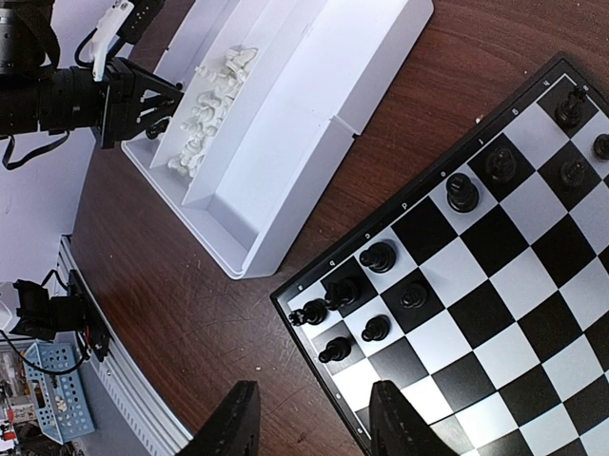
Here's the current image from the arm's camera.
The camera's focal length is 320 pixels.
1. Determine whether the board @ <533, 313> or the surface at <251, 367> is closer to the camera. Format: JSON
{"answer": "board @ <533, 313>"}
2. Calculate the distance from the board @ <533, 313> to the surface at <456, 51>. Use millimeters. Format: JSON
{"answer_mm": 188}
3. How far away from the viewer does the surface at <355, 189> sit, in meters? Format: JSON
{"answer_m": 0.235}
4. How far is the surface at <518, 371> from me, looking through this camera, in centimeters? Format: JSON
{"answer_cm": 15.1}
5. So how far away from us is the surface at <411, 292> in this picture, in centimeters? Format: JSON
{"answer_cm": 18.7}
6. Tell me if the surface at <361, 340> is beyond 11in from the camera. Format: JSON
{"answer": false}
